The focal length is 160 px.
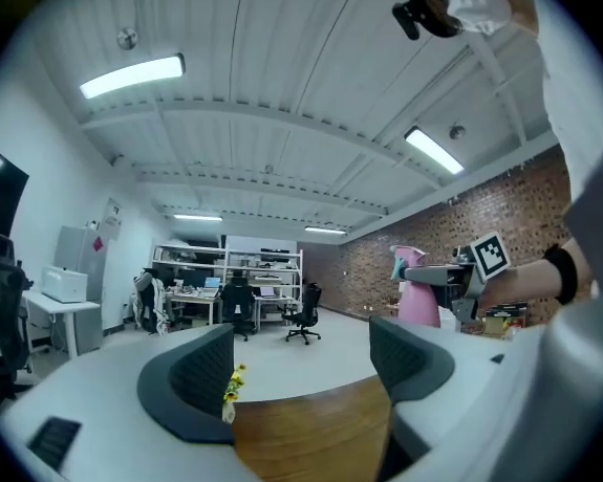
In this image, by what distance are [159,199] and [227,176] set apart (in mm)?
2248

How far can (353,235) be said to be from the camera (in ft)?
16.140

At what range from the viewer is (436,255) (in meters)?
2.440

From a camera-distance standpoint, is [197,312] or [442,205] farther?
[197,312]

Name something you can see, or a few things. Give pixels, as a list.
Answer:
- bottle [413, 293]

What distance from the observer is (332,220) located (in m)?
4.649

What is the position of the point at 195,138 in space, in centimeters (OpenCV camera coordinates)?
(-146.5, -142.3, 173.3)

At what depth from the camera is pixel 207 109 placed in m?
1.230

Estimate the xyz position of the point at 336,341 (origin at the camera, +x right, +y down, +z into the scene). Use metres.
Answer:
(0.668, 1.945, 2.711)

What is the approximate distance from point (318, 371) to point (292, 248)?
4.305m

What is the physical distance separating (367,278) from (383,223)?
1552mm

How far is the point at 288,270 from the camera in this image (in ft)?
13.597

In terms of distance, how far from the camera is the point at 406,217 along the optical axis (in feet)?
10.407

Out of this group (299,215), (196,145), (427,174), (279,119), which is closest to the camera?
(279,119)

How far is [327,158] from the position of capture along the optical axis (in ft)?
7.473

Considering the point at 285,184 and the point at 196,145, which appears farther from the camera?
the point at 285,184

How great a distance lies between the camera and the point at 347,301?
15.658ft

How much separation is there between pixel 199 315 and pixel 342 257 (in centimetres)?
457.4
